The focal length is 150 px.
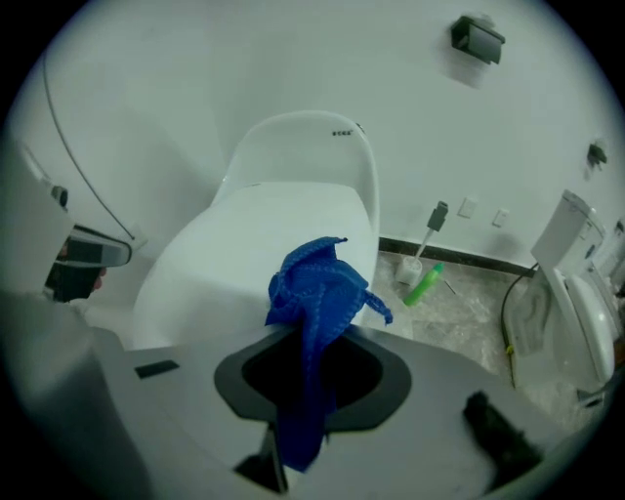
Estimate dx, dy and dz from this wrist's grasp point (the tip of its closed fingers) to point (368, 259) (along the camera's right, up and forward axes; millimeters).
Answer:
(80, 37, 87)

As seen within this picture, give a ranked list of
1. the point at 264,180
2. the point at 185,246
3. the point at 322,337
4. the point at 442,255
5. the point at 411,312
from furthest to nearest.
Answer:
the point at 442,255 > the point at 411,312 > the point at 264,180 > the point at 185,246 > the point at 322,337

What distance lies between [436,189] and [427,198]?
0.187ft

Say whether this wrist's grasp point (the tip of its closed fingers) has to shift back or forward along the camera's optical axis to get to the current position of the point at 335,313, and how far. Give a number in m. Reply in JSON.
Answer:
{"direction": "back", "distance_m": 0.021}

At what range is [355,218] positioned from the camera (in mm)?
239

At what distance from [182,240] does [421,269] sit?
33.00 inches

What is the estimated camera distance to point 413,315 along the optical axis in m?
0.522

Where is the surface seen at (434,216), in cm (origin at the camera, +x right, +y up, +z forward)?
(43.2, 11.4, 44.3)

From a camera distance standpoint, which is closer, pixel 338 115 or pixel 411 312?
pixel 338 115

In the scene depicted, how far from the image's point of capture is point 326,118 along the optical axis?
0.962ft

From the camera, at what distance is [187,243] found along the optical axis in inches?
8.51

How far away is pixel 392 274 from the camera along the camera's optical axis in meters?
0.678

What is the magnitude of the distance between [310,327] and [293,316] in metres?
0.021

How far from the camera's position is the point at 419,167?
494 mm

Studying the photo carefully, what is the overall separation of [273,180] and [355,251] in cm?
31.6

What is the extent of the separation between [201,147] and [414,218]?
3.653ft

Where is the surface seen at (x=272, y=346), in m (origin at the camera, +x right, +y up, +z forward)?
(-0.023, -0.053, 0.070)

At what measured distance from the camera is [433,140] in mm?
402

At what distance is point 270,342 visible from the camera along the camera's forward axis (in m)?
0.074

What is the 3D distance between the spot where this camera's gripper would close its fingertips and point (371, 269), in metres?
0.117

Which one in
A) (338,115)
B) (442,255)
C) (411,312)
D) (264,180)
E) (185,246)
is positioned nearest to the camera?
(185,246)

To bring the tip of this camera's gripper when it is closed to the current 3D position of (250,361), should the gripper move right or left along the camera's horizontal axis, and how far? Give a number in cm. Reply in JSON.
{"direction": "left", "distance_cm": 2.1}

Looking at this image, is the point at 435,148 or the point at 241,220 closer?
the point at 241,220

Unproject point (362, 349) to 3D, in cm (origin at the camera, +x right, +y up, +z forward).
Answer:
(2.4, -5.1, 6.4)

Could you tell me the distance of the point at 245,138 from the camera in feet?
1.112

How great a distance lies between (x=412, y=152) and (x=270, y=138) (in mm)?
536
